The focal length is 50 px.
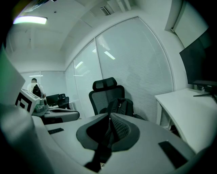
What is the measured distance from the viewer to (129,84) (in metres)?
0.81

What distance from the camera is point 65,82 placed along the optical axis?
2242 millimetres

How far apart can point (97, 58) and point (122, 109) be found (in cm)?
110.8

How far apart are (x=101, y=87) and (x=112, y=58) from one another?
0.59 m

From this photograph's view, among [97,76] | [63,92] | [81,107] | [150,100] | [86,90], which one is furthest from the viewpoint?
[63,92]

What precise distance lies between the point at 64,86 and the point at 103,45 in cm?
264.9

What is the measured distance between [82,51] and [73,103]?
209.2 cm

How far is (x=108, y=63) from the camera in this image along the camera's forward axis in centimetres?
95.4

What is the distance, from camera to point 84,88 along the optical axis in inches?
55.20

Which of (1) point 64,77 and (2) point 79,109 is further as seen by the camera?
(1) point 64,77

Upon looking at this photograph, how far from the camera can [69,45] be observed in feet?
5.86

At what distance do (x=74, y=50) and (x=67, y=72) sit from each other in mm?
1143

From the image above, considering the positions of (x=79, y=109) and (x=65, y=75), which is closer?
(x=79, y=109)

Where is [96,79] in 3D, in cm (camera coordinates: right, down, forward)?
(-28.6, -16.9, 113.9)

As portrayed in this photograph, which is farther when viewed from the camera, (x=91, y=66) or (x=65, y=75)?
(x=65, y=75)

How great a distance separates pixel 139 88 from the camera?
0.74 meters

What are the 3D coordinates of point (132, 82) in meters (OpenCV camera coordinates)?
(0.388, -0.065, 0.782)

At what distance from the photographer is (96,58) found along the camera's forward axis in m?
1.08

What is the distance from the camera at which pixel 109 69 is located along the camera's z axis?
96.0 centimetres

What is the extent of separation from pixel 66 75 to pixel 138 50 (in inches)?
117.88

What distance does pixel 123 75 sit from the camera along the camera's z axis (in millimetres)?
848

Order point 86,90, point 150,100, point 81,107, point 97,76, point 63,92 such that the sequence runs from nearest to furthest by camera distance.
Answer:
point 150,100
point 97,76
point 86,90
point 81,107
point 63,92

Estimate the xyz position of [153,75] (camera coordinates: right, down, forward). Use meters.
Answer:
(0.660, -0.167, 0.621)
